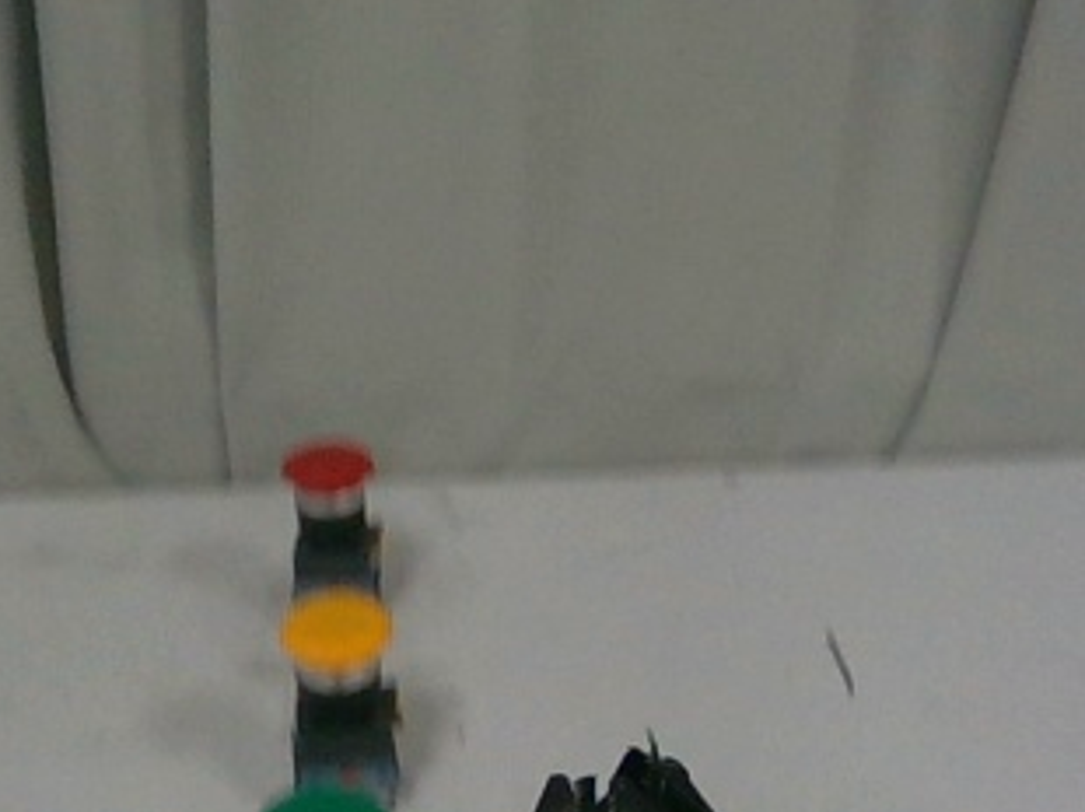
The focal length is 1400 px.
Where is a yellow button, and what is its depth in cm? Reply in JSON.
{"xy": [337, 628], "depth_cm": 46.3}
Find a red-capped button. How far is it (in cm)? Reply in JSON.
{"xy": [323, 470], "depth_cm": 56.0}
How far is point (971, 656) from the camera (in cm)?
56.5
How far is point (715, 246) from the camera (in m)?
0.625
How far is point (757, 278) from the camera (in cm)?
63.6
